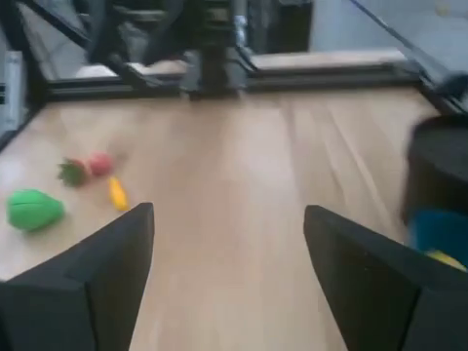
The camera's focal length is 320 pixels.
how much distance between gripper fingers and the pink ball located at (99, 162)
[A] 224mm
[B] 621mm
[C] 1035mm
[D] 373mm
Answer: [D] 373mm
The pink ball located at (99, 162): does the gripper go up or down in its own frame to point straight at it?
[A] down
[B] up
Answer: [A] down
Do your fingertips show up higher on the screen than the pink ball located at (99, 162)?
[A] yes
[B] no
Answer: [B] no
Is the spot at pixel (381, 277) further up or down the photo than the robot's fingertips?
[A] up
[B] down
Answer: [B] down
